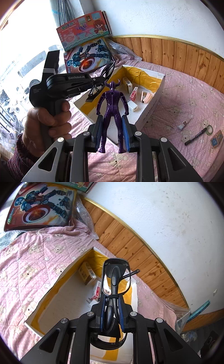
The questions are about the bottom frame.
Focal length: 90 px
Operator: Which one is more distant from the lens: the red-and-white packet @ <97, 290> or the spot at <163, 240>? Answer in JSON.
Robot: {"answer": "spot at <163, 240>"}
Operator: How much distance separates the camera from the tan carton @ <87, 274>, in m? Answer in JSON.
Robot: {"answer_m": 0.310}
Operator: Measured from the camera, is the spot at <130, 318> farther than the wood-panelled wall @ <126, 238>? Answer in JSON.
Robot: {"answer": false}
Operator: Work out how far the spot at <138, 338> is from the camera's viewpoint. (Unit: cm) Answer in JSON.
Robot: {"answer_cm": 4.6}
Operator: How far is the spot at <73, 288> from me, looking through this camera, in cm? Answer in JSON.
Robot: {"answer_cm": 28.4}
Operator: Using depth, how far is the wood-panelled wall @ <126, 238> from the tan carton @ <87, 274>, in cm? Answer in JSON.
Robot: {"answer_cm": 40.5}
